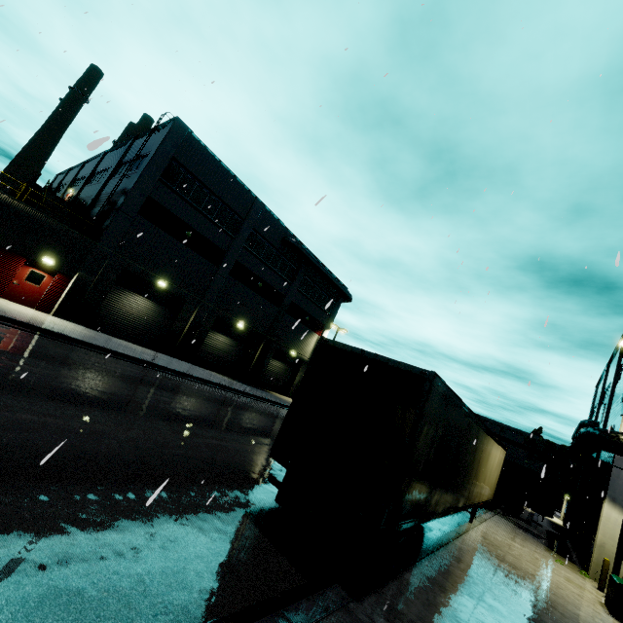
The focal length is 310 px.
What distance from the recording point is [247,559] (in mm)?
5086

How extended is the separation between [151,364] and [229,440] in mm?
9185

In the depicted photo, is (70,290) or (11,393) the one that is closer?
(11,393)

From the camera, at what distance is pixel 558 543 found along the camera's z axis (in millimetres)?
18938

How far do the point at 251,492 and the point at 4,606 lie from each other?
520 cm

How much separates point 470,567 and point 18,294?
23483 millimetres

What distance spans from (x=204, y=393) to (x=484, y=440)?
13.4 m

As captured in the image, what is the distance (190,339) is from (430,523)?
20.0 meters

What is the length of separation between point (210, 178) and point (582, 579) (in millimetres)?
30234

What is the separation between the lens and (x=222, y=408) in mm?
15469

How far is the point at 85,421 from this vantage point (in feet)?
24.2

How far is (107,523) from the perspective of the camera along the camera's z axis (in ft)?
14.7

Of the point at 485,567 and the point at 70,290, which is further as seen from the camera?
the point at 70,290

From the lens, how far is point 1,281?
16.4 m

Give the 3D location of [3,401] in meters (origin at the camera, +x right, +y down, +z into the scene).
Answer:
(-6.49, 1.90, 6.56)

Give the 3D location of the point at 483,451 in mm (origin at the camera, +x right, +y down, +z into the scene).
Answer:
(6136, 4989, 11125)

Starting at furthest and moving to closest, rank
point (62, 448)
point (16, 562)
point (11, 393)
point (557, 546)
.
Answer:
point (557, 546), point (11, 393), point (62, 448), point (16, 562)

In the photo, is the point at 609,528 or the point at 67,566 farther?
the point at 609,528

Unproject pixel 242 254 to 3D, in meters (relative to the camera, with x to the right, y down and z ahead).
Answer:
(-5.97, -4.95, 27.08)

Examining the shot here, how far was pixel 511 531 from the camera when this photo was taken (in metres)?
15.9

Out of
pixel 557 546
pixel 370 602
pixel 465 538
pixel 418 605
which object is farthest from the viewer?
pixel 557 546

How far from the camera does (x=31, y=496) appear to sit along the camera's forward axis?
14.2 ft

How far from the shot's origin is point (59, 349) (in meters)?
12.6
